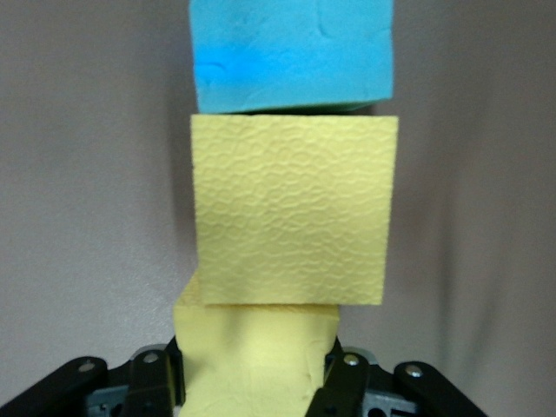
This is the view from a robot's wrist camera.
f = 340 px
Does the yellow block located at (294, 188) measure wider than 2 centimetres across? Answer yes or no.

yes

